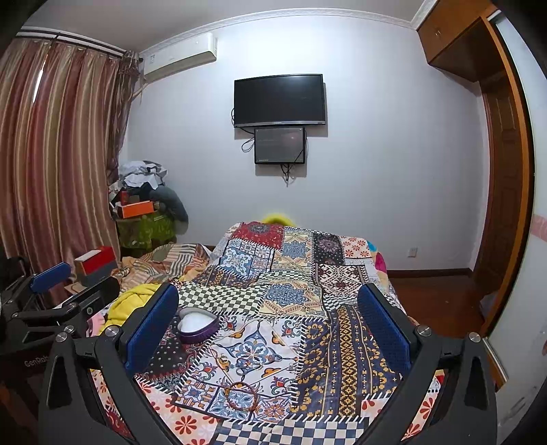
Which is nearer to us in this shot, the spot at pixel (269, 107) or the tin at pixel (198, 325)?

I'd say the tin at pixel (198, 325).

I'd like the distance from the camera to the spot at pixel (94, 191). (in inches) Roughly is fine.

The camera is 56 in from the spot at pixel (94, 191).

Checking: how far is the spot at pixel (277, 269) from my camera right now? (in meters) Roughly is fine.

0.82 m.

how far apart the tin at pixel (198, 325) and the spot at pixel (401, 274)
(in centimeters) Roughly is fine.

I get 188 cm.

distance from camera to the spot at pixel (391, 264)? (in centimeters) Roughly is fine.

166 cm from the camera.

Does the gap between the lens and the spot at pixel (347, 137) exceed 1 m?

yes

